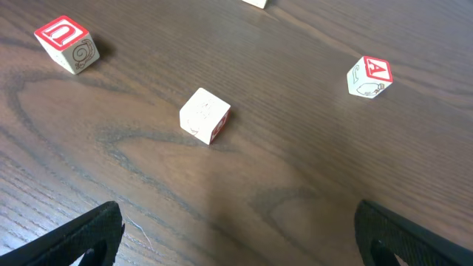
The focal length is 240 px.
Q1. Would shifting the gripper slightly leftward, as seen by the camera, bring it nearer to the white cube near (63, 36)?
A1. yes

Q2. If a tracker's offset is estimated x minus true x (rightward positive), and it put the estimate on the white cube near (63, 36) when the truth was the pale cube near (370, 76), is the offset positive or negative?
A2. negative

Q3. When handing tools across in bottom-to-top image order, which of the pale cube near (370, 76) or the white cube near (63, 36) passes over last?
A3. the white cube

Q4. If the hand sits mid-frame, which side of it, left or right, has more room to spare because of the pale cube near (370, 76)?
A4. left

